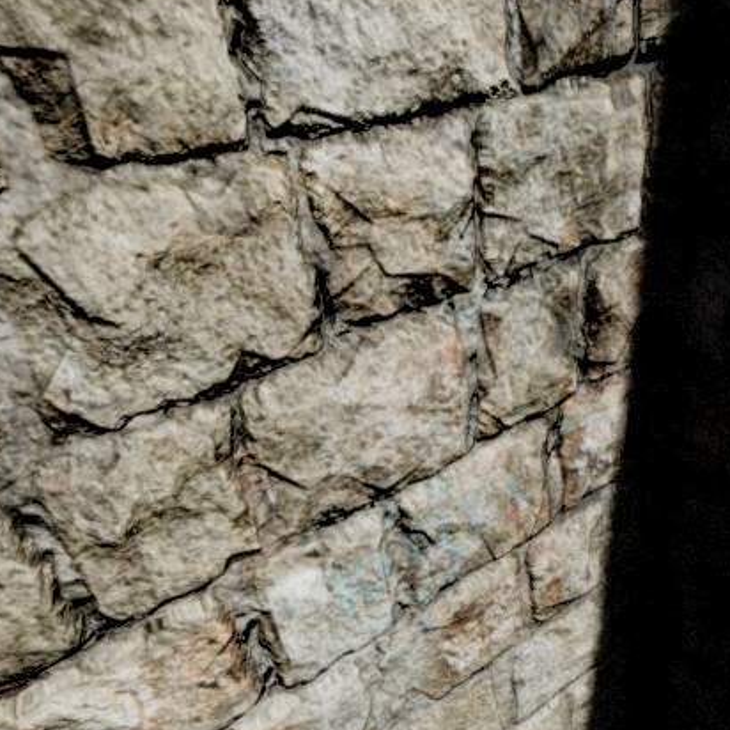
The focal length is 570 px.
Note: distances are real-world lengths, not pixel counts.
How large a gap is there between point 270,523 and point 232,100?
0.85 m

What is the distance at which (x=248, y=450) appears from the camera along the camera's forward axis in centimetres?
119

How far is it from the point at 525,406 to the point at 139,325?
40.3 inches

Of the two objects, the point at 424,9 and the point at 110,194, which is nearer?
the point at 110,194

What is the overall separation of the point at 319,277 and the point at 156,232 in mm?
316

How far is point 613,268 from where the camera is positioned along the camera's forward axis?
1.59m

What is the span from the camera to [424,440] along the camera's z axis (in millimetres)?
1418

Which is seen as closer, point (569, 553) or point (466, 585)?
point (466, 585)

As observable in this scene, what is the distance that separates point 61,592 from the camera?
1076 millimetres

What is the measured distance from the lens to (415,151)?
3.94ft

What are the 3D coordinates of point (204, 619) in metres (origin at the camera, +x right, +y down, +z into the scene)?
(-0.36, 0.57, 1.24)

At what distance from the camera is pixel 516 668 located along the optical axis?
1904 millimetres

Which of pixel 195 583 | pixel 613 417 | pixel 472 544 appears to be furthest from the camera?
pixel 613 417

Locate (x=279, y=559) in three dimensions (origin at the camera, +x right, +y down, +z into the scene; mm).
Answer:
(-199, 456, 1299)

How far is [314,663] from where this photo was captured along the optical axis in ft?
4.72

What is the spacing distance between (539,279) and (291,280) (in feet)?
2.22

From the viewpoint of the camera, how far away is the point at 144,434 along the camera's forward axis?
1078 mm

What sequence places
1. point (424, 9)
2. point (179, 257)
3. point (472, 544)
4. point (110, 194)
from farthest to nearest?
point (472, 544) > point (424, 9) > point (179, 257) > point (110, 194)

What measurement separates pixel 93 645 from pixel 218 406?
1.82ft

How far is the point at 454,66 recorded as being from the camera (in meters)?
1.19

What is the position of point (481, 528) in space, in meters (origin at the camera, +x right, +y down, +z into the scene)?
(0.34, 0.48, 1.61)

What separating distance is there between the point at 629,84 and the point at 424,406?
947 mm

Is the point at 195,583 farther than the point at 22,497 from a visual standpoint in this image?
Yes
